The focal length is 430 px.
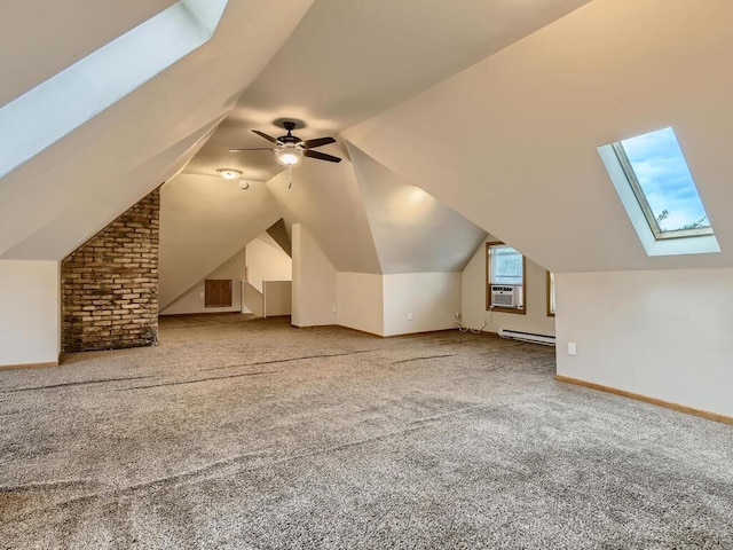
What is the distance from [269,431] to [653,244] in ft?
11.2

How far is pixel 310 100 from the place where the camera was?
390 centimetres

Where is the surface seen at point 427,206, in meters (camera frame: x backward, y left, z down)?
(-6.36, -0.90, -1.01)

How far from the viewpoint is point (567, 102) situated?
2869 mm

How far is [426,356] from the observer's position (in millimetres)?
5703

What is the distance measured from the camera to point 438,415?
3428mm

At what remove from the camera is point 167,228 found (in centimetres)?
799

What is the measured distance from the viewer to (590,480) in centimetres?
237

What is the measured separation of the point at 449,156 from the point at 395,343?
11.5 feet

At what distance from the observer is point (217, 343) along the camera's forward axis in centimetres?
675

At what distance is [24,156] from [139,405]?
2.77 metres

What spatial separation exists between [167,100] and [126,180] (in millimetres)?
2107

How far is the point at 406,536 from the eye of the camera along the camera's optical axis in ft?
6.12

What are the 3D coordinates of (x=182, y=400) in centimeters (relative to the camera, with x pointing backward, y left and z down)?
(-382, 163, 111)

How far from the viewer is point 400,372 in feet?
15.9

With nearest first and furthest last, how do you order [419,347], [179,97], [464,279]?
[179,97]
[419,347]
[464,279]

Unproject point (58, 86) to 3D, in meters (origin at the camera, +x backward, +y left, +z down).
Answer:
(-1.43, 1.02, -0.63)

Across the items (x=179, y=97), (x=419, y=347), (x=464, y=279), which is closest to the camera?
(x=179, y=97)

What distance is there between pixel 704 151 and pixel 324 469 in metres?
2.95

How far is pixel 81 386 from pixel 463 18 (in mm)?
4570

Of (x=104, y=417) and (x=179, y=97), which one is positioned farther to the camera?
(x=104, y=417)

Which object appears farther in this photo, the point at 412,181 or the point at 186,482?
the point at 412,181

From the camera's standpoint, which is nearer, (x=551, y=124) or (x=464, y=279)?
(x=551, y=124)
